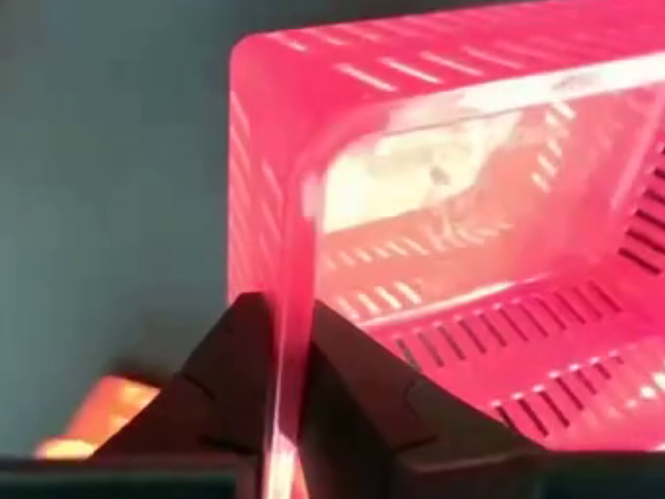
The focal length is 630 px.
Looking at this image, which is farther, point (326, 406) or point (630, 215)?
point (630, 215)

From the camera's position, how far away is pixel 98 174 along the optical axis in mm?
202

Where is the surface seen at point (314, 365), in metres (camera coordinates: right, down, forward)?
(-0.003, 0.015, 0.086)

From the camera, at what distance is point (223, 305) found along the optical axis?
0.227m

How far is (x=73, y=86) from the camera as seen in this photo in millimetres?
190

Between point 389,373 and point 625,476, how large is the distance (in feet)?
0.133

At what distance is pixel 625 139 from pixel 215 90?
119 millimetres

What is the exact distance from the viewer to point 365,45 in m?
0.107

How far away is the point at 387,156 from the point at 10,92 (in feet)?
0.395

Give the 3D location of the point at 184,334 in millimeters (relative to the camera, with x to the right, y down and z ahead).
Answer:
(-54, 31, 229)

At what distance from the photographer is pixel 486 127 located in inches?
6.54

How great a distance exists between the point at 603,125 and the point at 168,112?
0.412ft

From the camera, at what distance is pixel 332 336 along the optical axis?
9.0cm

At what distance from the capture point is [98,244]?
8.29 inches

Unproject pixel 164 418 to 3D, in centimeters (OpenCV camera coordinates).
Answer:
(-1.7, 1.7, 6.4)

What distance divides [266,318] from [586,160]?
0.407 ft

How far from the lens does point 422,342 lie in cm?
17.7

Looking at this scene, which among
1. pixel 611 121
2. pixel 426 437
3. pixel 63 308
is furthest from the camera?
pixel 63 308

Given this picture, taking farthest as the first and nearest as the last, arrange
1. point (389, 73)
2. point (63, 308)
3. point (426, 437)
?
point (63, 308)
point (389, 73)
point (426, 437)

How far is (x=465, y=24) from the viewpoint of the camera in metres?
0.120

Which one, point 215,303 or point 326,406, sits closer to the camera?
point 326,406

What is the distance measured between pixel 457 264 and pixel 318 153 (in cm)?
11.2

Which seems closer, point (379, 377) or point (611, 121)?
point (379, 377)
